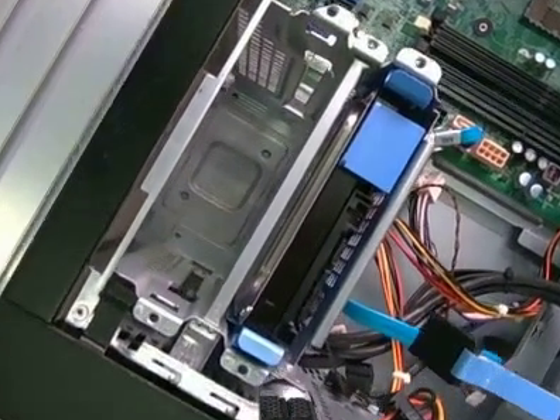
### Give me the range from the camera to the disk at <341, 248>. Reply in plain English.
Its depth is about 204 mm.

### How far is the spot at <193, 102> from me, looking through this camera? Reply in plain English.
185 mm.

### What's the depth of the spot at <318, 201> in this frame? Reply in plain English.
About 202 mm.

### Looking at this photo, what's the depth of the spot at <392, 310>? Reply in plain English.
Maybe 284 mm.

### The spot at <168, 348> is how far from the camera? Reply in plain English.
Depth: 197 mm.

### Quick one: depth of the spot at <482, 50>? Reply in plain English.
I'd estimate 338 mm.

